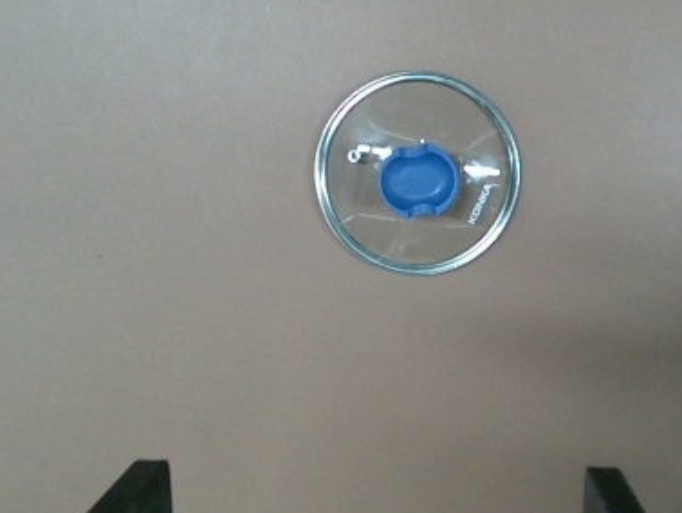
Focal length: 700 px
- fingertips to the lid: 0.396 m.
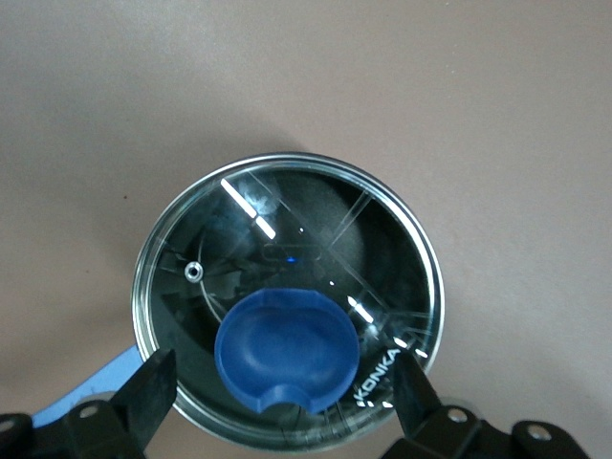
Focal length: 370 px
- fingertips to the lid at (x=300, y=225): 0.104 m.
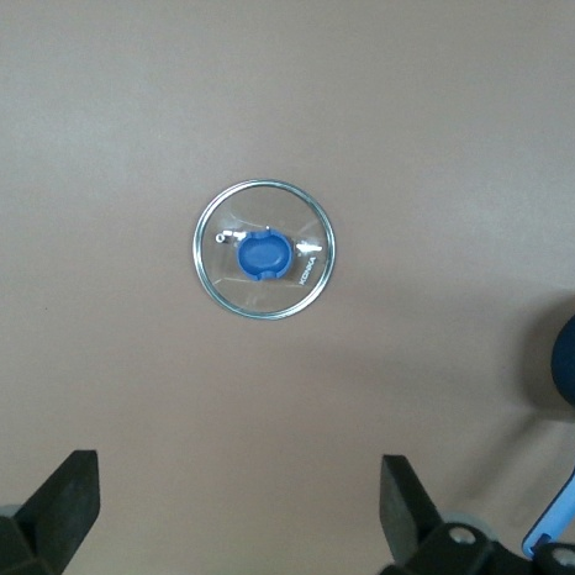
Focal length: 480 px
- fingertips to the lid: 0.392 m.
